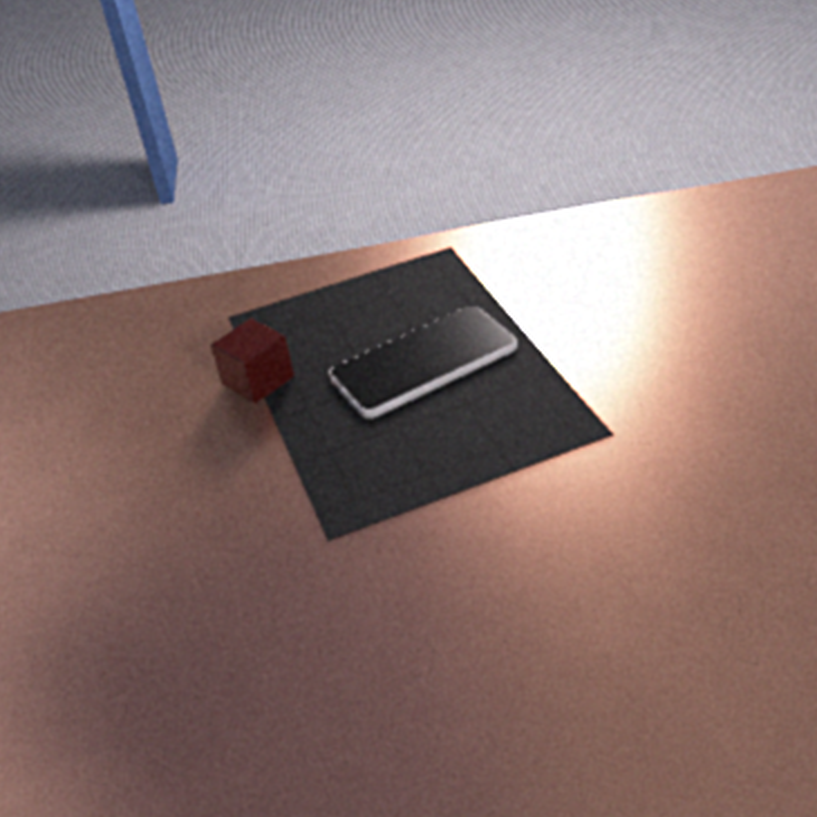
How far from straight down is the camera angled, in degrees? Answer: Approx. 49 degrees.
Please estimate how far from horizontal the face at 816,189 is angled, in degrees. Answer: Approx. 0 degrees.
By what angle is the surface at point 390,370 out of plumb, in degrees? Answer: Approx. 90 degrees.
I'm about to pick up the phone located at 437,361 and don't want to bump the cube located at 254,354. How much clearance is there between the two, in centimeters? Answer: Approx. 3 centimetres.
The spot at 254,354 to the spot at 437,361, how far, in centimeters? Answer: Approx. 16 centimetres.
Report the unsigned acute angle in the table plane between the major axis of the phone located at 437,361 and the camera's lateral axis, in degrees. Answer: Approx. 30 degrees.
